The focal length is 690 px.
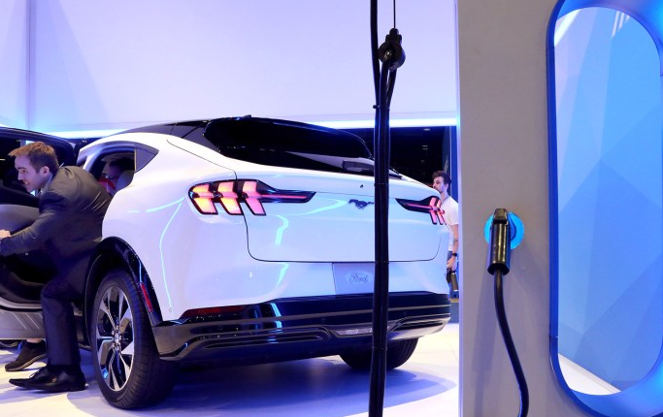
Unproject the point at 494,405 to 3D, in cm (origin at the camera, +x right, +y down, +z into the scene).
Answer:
(36, 43, 152)

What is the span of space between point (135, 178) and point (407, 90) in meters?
5.40

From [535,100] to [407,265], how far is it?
1996mm

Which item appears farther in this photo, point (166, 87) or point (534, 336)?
point (166, 87)

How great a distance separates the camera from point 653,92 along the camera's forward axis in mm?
3154

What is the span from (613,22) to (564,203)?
1.26 meters

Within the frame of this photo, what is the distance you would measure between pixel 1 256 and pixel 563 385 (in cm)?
376

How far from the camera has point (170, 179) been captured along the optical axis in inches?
121

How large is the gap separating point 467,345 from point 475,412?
5.8 inches

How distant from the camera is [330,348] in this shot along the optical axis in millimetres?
3232

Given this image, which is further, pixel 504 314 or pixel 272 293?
pixel 272 293

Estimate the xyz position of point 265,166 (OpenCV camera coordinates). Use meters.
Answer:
(-0.30, -0.19, 3.08)

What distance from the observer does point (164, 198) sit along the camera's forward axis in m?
3.04

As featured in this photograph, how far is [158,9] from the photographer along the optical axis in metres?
8.69

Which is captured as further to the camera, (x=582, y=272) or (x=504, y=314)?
(x=582, y=272)

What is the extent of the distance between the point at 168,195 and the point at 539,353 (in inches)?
76.5

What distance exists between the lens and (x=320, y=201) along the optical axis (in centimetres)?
313

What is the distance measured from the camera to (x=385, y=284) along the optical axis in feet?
5.07

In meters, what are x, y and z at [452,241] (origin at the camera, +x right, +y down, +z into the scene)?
(1.47, 0.41, 8.45)

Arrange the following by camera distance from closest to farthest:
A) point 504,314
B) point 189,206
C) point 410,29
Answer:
point 504,314 → point 189,206 → point 410,29

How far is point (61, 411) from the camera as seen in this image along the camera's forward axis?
332 centimetres

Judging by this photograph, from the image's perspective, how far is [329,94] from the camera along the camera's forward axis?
27.5ft

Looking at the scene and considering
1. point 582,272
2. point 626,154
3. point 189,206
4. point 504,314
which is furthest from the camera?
point 582,272
